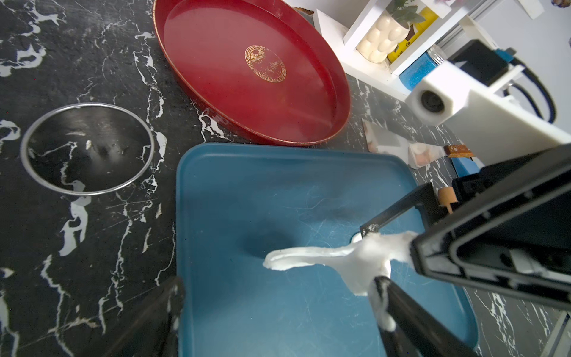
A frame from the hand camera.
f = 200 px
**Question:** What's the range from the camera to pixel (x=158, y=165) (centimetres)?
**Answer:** 19.0 centimetres

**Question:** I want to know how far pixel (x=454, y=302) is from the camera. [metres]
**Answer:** 0.289 metres

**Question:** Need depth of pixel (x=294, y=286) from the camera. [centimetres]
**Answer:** 19.7 centimetres

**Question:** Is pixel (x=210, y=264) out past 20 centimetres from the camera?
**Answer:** nope

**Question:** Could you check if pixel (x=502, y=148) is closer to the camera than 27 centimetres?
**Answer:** yep

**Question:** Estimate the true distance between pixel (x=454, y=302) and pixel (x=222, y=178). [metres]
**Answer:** 0.366 metres

